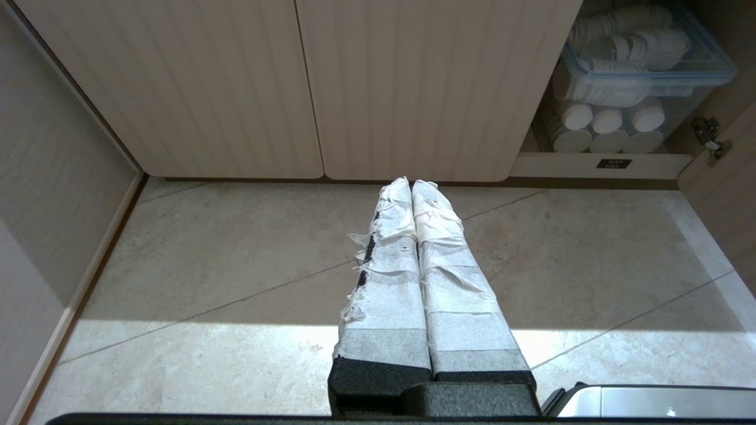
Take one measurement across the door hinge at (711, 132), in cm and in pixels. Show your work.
Actual span ~ 9.1 cm
Edges: (705, 118), (721, 157)
Span in the image = sqrt((721 - 705)**2 + (157 - 118)**2) = 42 px
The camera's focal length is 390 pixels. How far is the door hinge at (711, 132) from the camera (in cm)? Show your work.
Distance from the camera = focal length * actual span / span in the image = 390 * 9.1 / 42 = 84.5 cm
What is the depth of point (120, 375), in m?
0.70
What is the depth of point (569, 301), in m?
0.80
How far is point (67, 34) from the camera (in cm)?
62.2
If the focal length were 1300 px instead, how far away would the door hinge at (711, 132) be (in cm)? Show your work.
Distance from the camera = focal length * actual span / span in the image = 1300 * 9.1 / 42 = 281.7 cm
